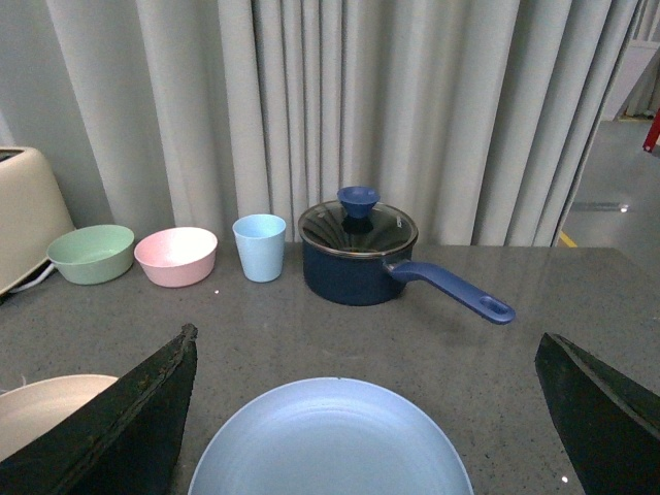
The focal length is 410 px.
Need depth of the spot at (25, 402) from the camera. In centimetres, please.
Approx. 38.8 centimetres.
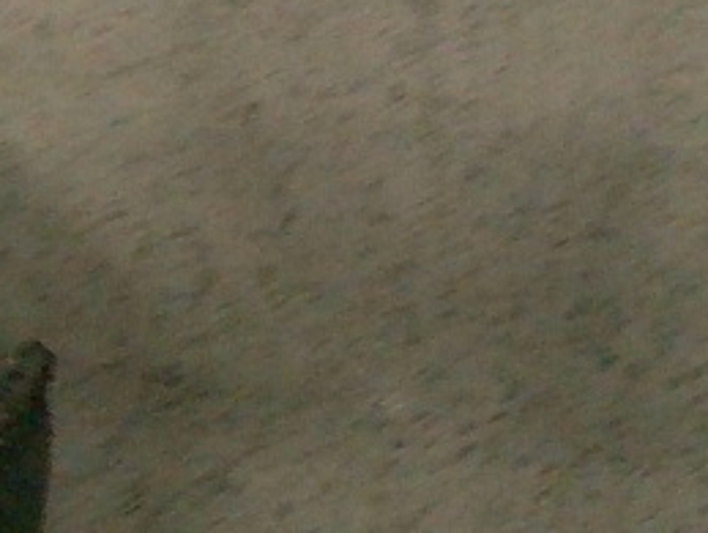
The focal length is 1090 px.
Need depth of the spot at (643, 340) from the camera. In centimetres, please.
Approx. 22.0 centimetres.
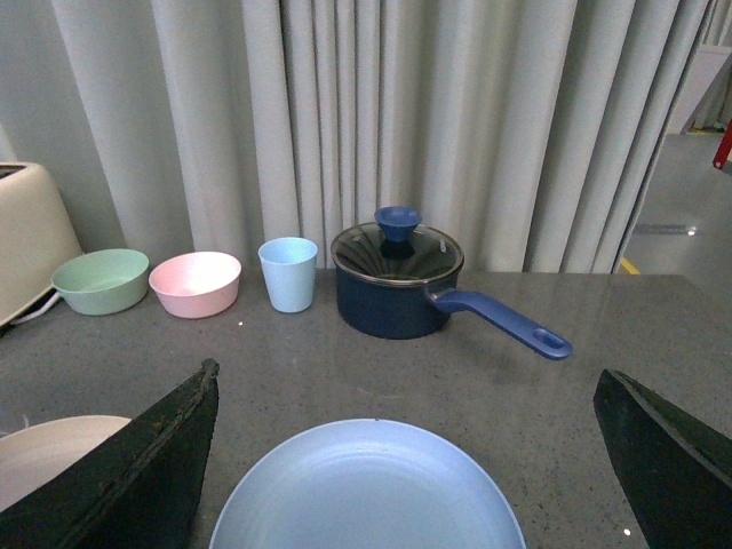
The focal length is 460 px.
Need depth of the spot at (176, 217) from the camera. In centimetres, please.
Approx. 71.2 centimetres.
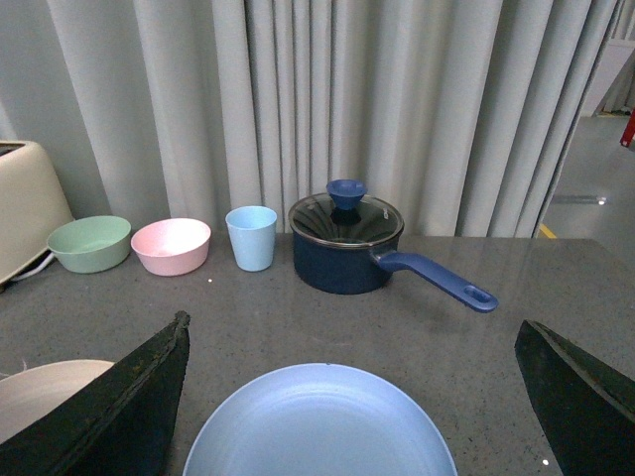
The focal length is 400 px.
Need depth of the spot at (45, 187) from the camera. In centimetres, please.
Approx. 62.0 centimetres.
